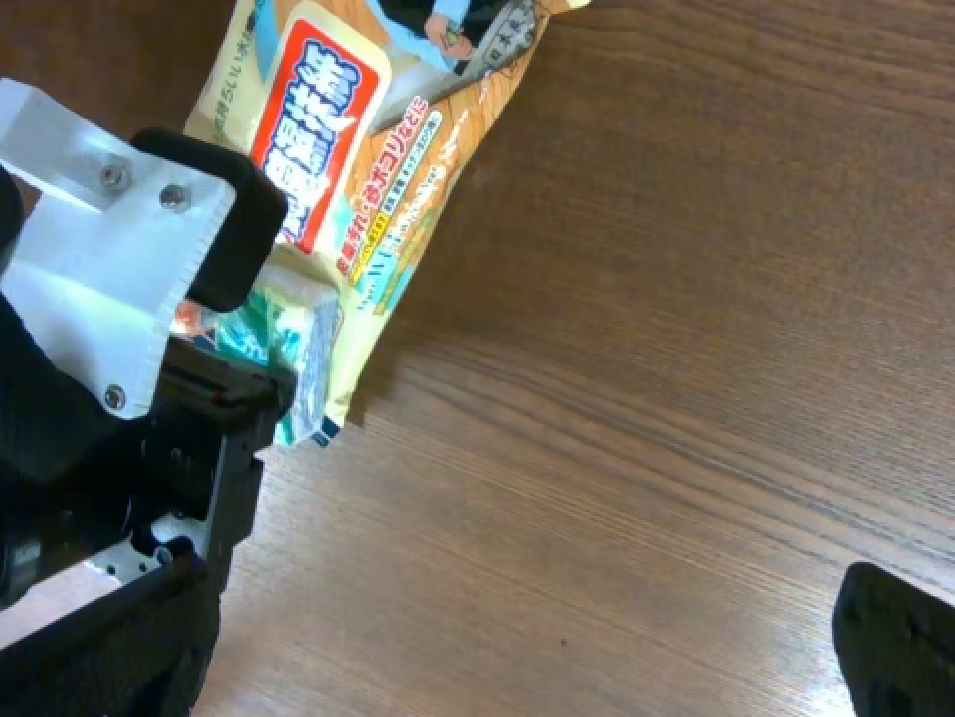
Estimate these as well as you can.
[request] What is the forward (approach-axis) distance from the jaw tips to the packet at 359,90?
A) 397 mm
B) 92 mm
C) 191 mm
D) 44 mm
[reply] C
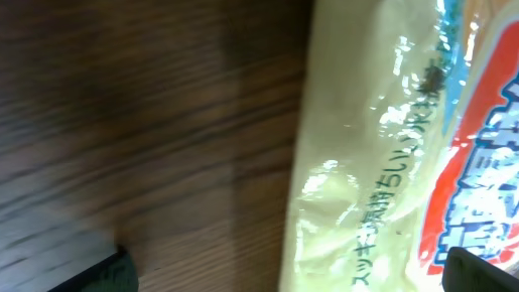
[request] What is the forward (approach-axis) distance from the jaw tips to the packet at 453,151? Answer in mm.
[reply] 14 mm
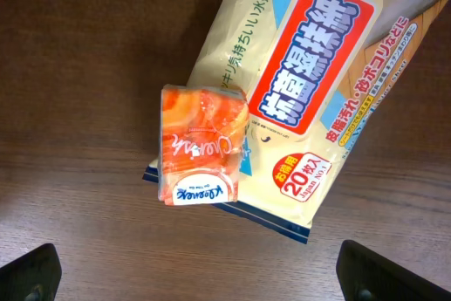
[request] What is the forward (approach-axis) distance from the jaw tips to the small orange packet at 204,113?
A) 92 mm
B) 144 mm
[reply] A
